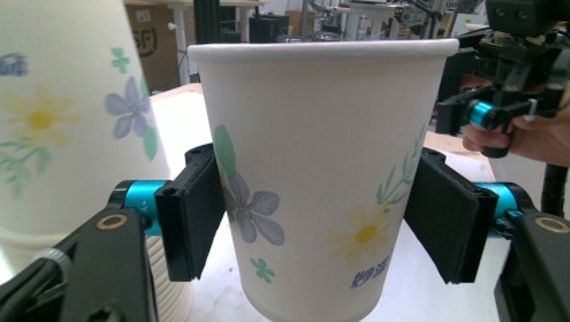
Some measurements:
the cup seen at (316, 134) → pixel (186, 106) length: 47 centimetres
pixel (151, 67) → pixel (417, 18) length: 195 centimetres
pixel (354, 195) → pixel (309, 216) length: 1 centimetre
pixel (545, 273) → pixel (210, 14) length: 136 centimetres
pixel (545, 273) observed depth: 5 centimetres
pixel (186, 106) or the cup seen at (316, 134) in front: The cup seen at (316, 134)
